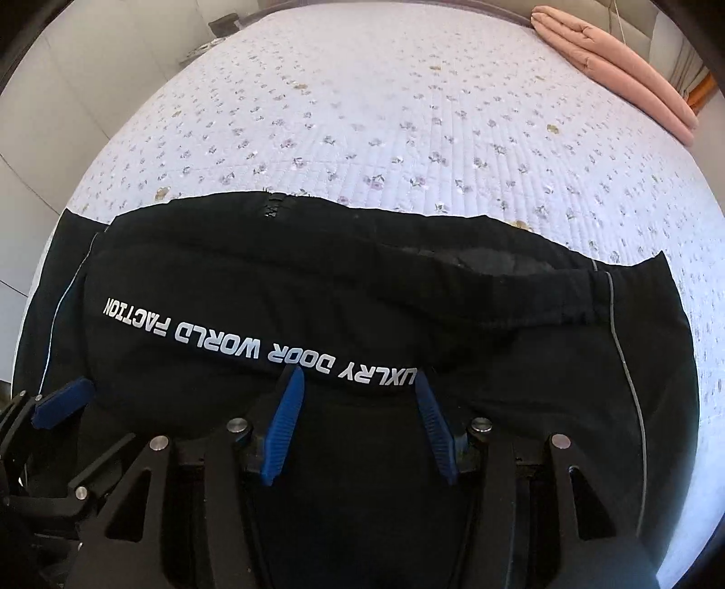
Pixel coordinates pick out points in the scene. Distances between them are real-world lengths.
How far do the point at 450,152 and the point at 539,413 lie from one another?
19.8 cm

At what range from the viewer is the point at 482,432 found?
71mm

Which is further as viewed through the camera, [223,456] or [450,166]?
[450,166]

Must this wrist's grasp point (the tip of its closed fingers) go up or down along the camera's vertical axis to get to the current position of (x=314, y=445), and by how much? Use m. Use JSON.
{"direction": "down", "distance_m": 0.025}

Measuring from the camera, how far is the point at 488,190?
0.18 m

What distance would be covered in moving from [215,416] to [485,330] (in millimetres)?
137

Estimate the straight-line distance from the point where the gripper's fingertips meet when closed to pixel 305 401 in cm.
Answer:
2.9

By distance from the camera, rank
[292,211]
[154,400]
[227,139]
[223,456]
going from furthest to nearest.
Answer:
[227,139]
[292,211]
[154,400]
[223,456]

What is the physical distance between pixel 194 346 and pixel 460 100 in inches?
12.93

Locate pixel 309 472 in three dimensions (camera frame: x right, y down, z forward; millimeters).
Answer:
(-21, 72, 101)

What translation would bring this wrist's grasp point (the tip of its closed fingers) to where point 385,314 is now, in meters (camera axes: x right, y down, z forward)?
(0.011, -0.031, 0.002)

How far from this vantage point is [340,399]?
121mm

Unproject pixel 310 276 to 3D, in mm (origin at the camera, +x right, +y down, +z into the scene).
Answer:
(-24, -13, 137)

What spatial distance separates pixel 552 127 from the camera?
0.21 metres

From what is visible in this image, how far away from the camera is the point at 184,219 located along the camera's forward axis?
0.472 ft

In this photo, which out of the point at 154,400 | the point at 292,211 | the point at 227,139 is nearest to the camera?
the point at 154,400

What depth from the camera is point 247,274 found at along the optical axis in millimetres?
136

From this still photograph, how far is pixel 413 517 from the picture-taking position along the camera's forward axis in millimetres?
91

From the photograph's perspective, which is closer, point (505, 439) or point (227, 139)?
point (505, 439)

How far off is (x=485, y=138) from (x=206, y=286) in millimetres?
252

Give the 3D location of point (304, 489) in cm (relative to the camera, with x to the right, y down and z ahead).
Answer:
(-2.3, 7.8, 9.7)

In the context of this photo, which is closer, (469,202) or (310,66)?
(469,202)

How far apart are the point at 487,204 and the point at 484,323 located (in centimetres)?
9.5

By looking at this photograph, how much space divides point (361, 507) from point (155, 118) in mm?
503

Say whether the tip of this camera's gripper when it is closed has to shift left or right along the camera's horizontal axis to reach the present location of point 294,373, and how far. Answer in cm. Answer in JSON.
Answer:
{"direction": "left", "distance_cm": 2.8}

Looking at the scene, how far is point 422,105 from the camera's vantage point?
0.738ft

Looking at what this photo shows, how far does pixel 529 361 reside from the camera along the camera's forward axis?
12.2cm
